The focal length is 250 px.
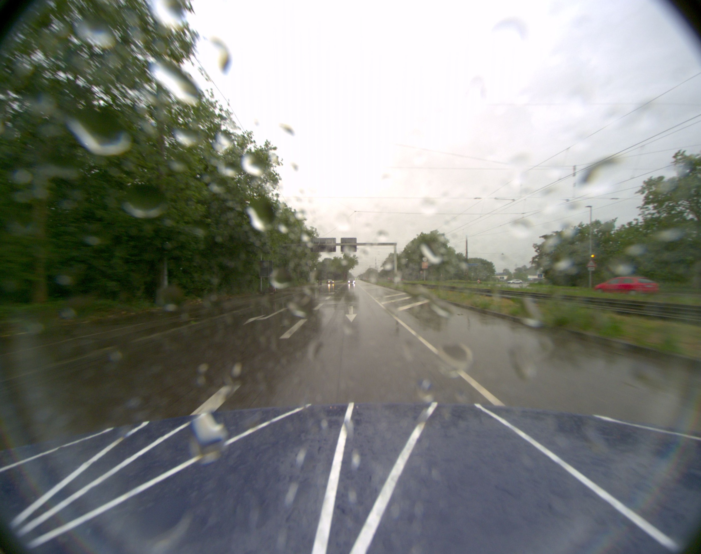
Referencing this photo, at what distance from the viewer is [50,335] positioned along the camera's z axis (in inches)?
282

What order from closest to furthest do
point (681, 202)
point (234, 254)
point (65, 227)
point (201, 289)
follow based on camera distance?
point (65, 227) < point (201, 289) < point (234, 254) < point (681, 202)

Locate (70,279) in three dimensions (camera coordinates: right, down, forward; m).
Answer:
(-11.42, -0.01, 9.99)

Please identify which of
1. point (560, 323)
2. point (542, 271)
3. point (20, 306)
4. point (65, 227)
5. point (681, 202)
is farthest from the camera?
point (542, 271)

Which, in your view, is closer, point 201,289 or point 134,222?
point 134,222

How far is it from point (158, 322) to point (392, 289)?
2477cm

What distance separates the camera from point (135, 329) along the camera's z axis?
26.3 feet

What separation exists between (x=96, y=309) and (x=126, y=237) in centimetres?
289

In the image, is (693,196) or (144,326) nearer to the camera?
(144,326)

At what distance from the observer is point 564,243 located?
4508cm

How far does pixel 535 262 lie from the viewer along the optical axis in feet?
188

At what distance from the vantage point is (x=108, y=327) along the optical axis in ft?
27.0

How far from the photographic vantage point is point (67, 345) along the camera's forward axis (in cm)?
615

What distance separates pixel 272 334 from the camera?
756 cm

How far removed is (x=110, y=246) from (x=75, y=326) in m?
3.22

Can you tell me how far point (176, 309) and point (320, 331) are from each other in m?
9.39

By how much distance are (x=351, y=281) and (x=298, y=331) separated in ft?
211

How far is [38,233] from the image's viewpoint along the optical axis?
304 inches

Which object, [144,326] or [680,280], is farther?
[680,280]

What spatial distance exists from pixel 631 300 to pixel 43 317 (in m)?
24.3

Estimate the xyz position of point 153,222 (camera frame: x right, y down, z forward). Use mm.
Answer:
(-8544, -2449, 10622)

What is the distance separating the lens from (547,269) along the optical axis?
46.9 m

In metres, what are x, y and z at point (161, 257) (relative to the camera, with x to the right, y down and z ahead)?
(-8.92, -1.04, 11.52)
